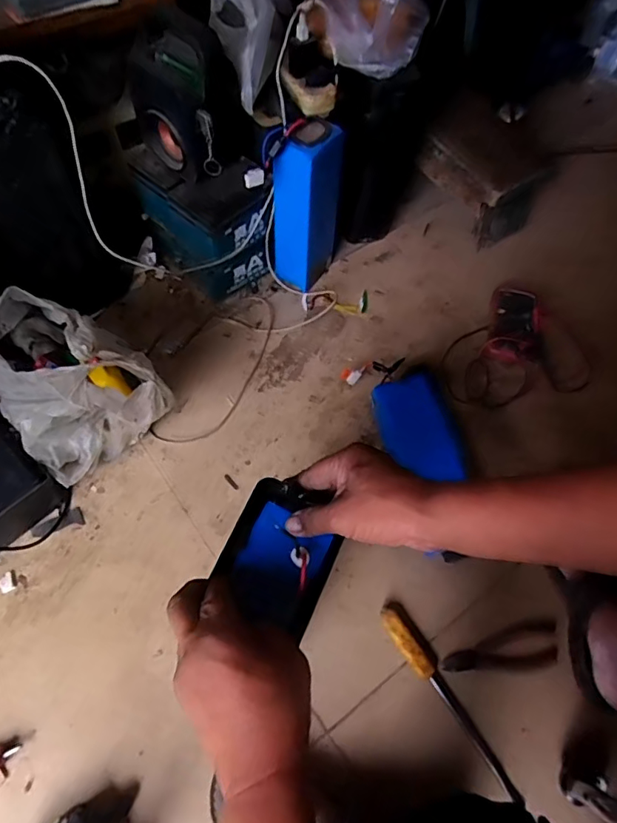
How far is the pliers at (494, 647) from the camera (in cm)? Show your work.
Edges: (441, 660), (558, 653)
Actual size across the view ≈ 15.3 cm
Size in pixels = √((558 − 441)² + (660 − 653)²) = 117 px
Focal length ≈ 510 px
Distance from the camera = focal length × actual size ÷ size in pixels = 510 × 15.3 ÷ 117 = 66.7 cm
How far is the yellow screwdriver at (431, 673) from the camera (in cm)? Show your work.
Edges: (383, 606), (525, 803)
Actual size across the view ≈ 30.3 cm
Size in pixels = √((525 − 383)² + (803 − 606)²) = 243 px
Distance from the camera = focal length × actual size ÷ size in pixels = 510 × 30.3 ÷ 243 = 63.6 cm
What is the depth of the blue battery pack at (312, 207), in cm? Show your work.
Edges: (323, 123), (306, 292)
Actual size across the view ≈ 28.0 cm
Size in pixels = √((323 − 306)² + (292 − 123)²) = 170 px
Distance from the camera = focal length × actual size ÷ size in pixels = 510 × 28.0 ÷ 170 = 84.0 cm
